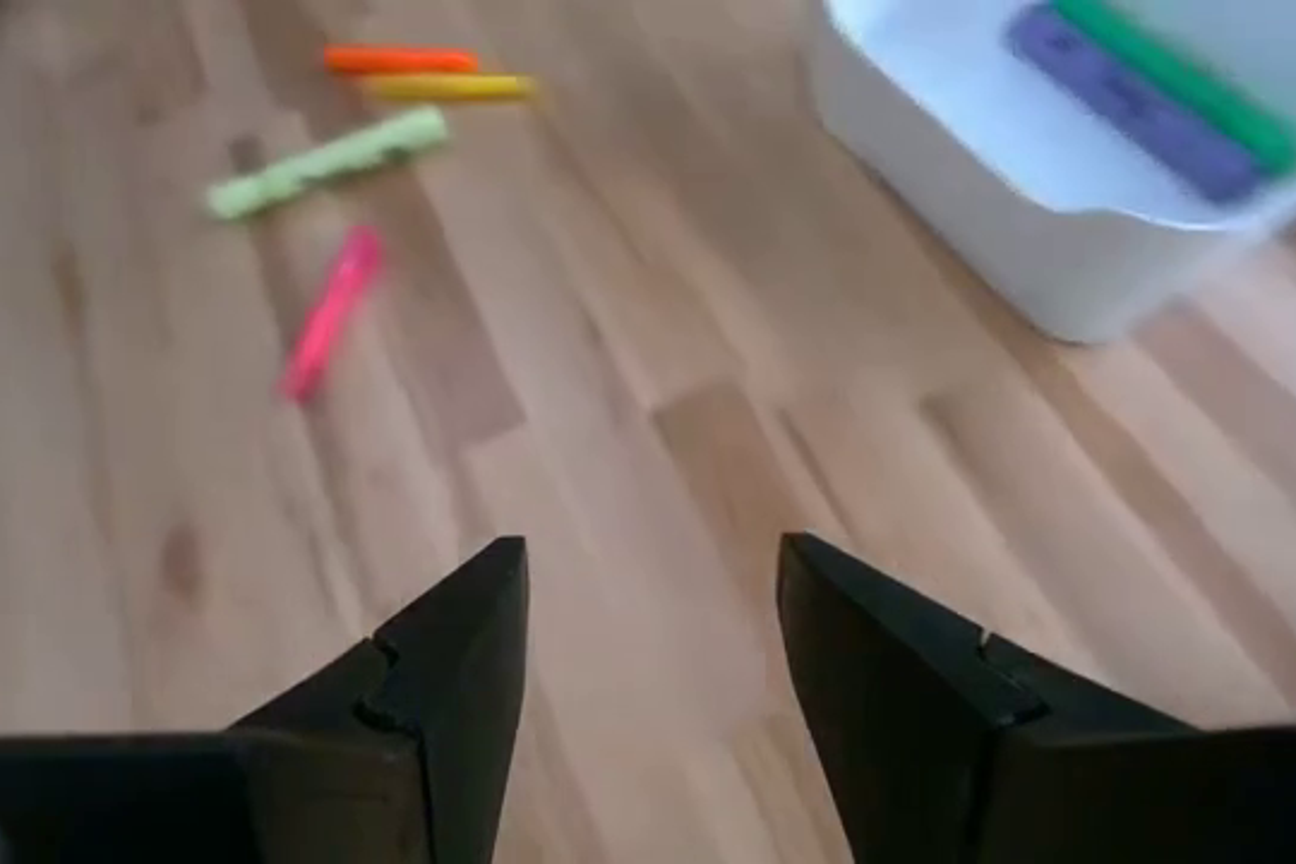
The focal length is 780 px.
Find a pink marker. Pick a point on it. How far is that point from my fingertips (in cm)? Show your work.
Where the fingertips would meet: pixel (663, 562), depth ≈ 10.9 cm
Pink marker: pixel (358, 262), depth ≈ 35.5 cm
Forward = object depth − fingertip depth = 35.5 − 10.9 = 24.6 cm
Right of the fingertips ≈ -11.6 cm
Down from the fingertips ≈ -9.5 cm
Distance = √(forward² + right² + down²) = √(24.6² + (-11.6)² + (-9.5)²) = 28.8 cm
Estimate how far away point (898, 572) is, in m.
0.270
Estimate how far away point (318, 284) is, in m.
0.362
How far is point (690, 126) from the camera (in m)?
0.367
